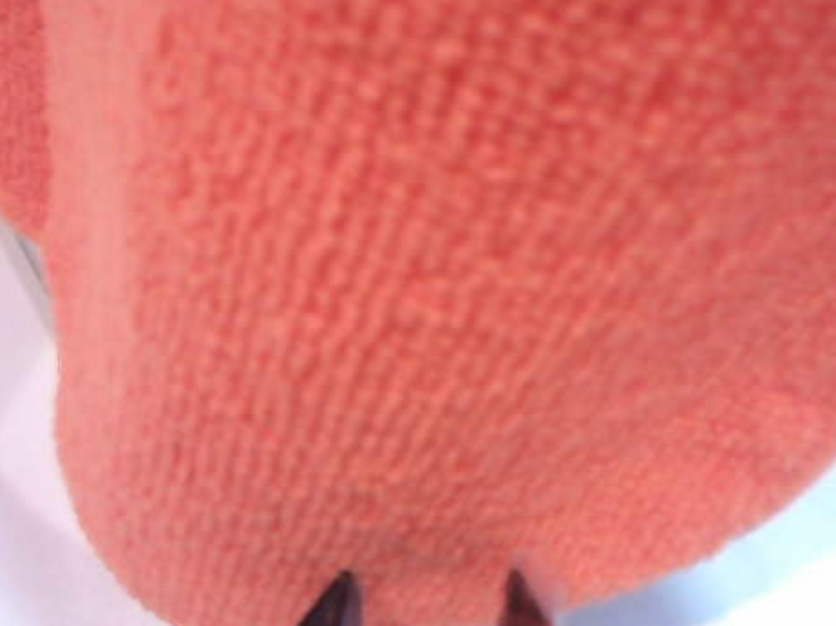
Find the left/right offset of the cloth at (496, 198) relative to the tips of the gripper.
Seen from the wrist camera, the cloth at (496, 198) is offset from the fingertips by 0.008 m to the right.
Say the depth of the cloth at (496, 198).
The camera is separated from the cloth at (496, 198) by 0.059 m.
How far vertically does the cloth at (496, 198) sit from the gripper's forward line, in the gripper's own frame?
The up/down move of the end effector in its own frame that lines it up with the cloth at (496, 198) is 0.055 m up.
